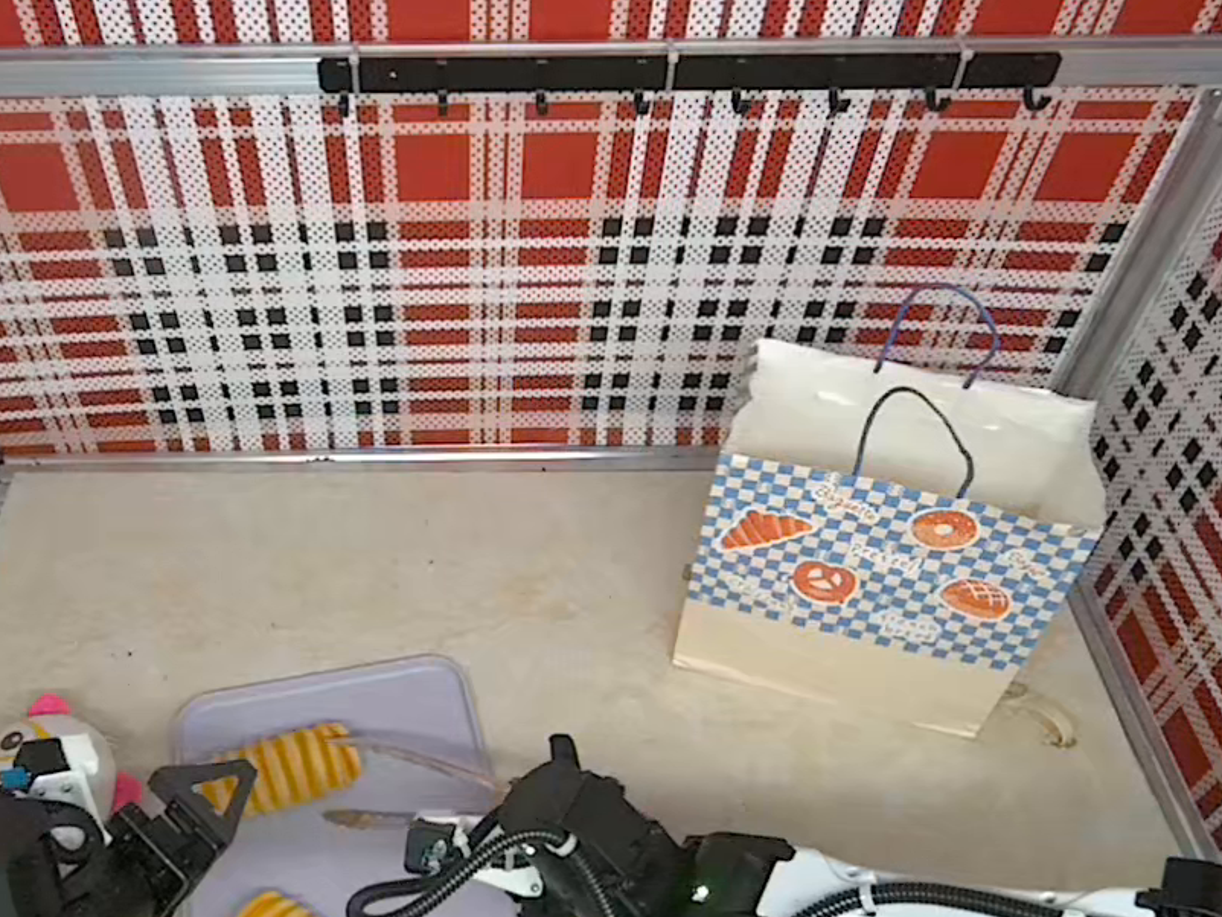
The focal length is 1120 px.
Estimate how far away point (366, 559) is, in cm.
115.6
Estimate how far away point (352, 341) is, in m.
1.178
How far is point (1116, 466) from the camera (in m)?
1.136
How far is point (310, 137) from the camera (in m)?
0.985
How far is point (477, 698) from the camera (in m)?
1.027
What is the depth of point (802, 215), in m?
1.056
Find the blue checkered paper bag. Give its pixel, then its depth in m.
(890, 530), 0.865 m
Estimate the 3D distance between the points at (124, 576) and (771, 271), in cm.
72.5
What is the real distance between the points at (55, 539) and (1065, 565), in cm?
95.2
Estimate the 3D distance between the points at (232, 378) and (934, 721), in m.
0.784
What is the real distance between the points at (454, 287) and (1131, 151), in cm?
62.2
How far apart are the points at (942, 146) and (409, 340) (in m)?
0.535
